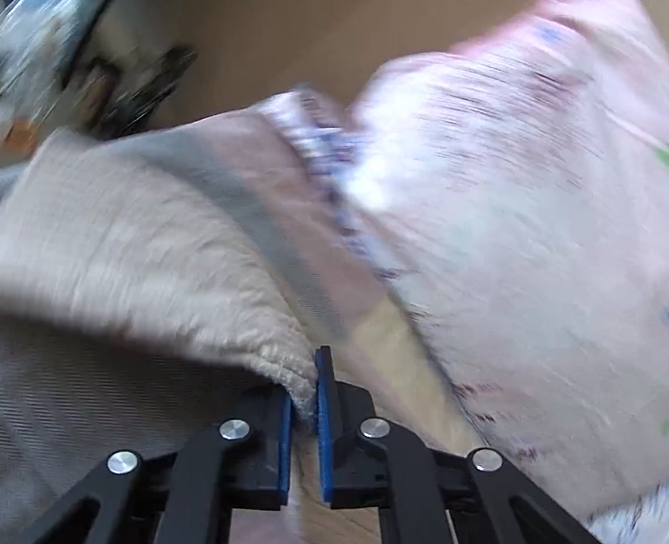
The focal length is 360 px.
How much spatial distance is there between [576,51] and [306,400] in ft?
1.015

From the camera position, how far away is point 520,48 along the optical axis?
0.718ft

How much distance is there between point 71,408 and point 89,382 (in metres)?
0.011

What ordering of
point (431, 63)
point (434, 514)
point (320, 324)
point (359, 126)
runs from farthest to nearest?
point (359, 126) → point (431, 63) → point (320, 324) → point (434, 514)

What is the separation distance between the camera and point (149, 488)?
5.8 cm

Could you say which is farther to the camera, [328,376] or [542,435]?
[542,435]

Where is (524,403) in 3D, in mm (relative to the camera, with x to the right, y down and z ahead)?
(166, 112, 270)

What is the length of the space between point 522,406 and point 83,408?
0.313 m

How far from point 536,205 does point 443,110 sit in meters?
0.096

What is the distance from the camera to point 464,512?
60mm

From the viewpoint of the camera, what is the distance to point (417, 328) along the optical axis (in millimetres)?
292

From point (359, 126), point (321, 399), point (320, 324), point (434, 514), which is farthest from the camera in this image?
point (359, 126)

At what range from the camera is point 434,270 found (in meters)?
0.259

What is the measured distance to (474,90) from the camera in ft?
0.766

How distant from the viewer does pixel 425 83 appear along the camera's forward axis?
0.831ft

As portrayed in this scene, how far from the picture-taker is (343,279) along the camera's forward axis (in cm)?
23.7

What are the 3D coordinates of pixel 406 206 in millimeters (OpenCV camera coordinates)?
(52, -47, 256)

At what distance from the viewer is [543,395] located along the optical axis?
0.844 ft

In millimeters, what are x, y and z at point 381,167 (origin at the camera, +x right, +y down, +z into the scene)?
(37, -79, 267)

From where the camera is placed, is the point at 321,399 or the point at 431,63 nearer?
the point at 321,399

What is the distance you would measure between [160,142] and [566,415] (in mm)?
369

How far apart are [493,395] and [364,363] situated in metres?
0.145

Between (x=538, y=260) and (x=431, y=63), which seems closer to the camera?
(x=538, y=260)
